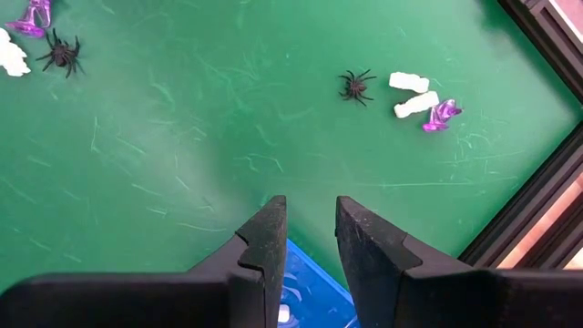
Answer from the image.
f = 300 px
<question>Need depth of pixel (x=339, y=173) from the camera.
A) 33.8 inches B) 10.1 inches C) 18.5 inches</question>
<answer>B</answer>
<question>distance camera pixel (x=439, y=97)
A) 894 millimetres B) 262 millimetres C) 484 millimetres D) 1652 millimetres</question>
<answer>B</answer>
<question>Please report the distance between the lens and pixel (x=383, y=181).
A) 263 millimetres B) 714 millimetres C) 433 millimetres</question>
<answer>A</answer>
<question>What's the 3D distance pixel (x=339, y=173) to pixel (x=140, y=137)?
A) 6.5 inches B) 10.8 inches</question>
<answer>A</answer>
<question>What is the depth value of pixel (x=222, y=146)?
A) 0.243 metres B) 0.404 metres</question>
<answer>A</answer>
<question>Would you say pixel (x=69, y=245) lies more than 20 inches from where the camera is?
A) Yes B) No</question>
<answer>B</answer>
